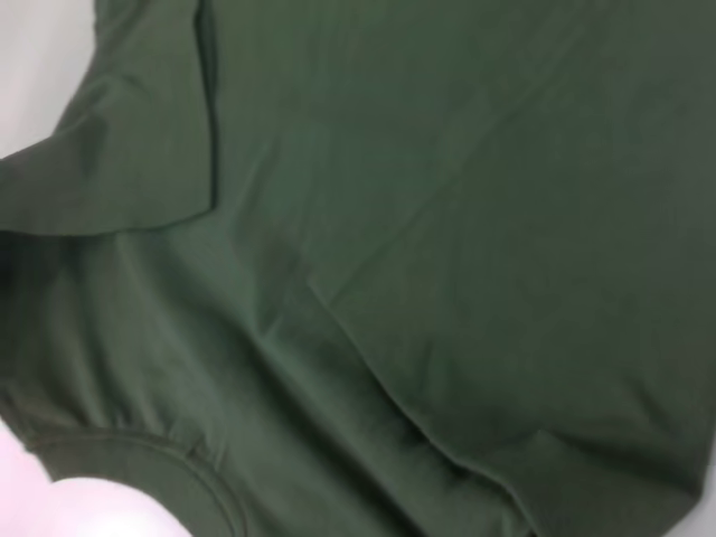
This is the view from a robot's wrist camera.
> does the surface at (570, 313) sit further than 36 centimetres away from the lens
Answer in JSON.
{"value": false}
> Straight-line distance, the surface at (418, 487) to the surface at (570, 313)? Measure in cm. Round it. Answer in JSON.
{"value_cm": 9}
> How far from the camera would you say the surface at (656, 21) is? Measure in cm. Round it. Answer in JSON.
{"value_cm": 26}
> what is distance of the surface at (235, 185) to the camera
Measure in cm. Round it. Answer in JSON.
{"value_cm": 38}
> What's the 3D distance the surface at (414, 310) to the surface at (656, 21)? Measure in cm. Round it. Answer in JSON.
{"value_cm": 14}
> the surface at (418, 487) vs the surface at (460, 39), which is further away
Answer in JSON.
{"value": "surface at (460, 39)"}
